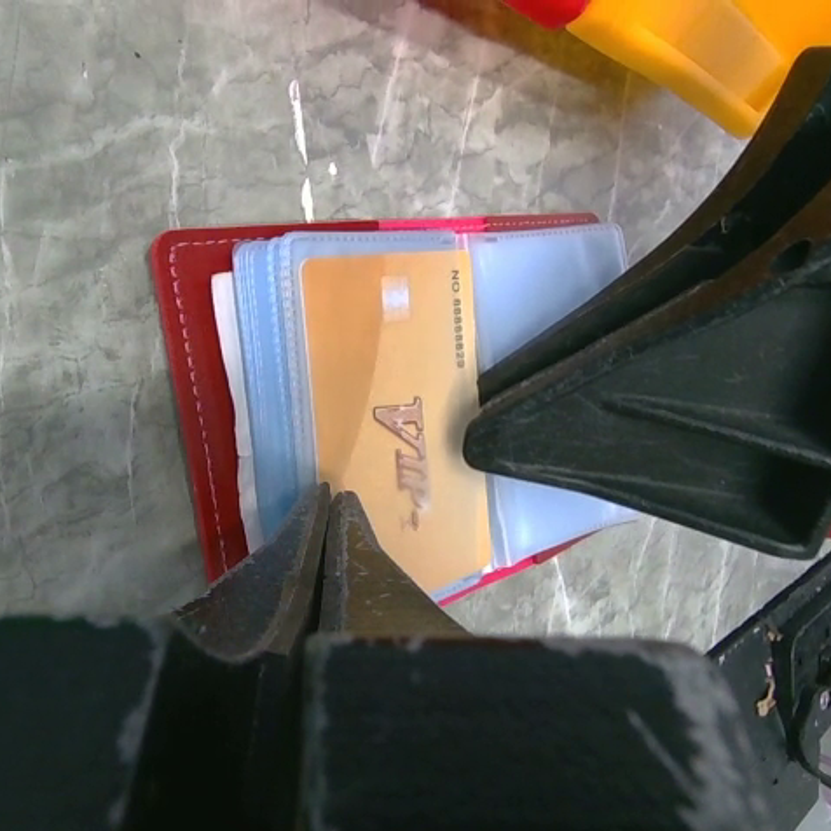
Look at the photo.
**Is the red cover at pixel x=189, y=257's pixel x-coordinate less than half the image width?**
Yes.

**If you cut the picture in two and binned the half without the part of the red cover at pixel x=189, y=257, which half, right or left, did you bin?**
Right.

